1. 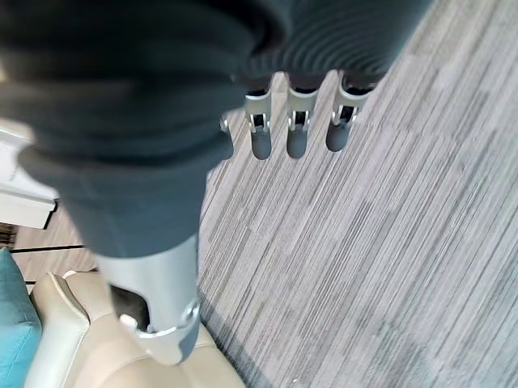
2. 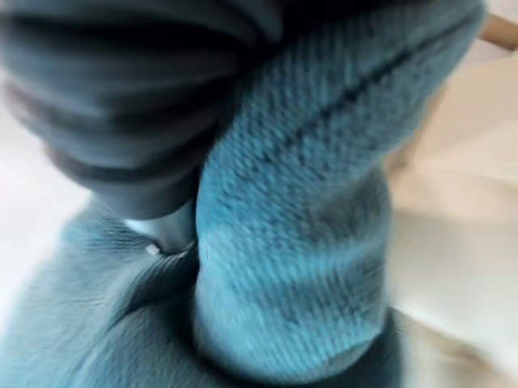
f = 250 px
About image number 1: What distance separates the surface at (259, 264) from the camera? Roughly 77.4 cm.
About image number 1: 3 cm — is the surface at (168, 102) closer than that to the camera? no
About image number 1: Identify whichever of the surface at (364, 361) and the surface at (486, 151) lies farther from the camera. Probably the surface at (364, 361).
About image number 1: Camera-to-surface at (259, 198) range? The surface at (259, 198) sits about 82.4 cm away.
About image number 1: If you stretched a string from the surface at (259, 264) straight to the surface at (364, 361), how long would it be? Best guess: 35.0 cm.
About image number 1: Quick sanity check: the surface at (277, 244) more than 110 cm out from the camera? no
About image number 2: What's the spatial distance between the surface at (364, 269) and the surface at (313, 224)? My estimate is 2.2 cm.
